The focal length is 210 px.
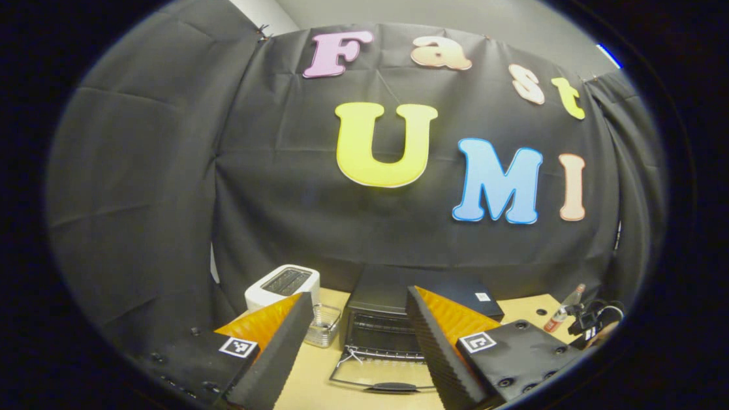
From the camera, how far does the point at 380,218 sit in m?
0.66

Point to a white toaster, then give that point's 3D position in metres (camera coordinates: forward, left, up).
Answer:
[280, 284], at (0.459, 0.207, -0.230)

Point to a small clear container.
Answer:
(322, 326)

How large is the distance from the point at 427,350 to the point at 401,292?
0.37 metres

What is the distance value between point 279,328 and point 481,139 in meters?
0.75

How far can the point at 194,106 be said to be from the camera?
0.50 m

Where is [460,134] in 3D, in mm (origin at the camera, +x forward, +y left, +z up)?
(605, -322, 263)

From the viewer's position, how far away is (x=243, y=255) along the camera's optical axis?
28.33 inches

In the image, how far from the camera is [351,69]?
2.142 ft

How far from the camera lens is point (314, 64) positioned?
0.67m

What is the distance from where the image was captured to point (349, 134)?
2.146ft

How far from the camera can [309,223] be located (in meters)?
0.70

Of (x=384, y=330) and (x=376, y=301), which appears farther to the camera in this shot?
(x=384, y=330)

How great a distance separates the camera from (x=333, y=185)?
66.7 cm

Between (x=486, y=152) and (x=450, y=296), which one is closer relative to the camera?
(x=450, y=296)

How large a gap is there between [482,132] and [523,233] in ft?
1.40

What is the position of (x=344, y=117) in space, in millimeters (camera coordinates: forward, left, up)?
(656, 64, 338)

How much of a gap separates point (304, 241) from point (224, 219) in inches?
13.91

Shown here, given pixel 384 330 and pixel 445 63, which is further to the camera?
pixel 445 63

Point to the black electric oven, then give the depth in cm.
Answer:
(391, 299), 39.3 cm
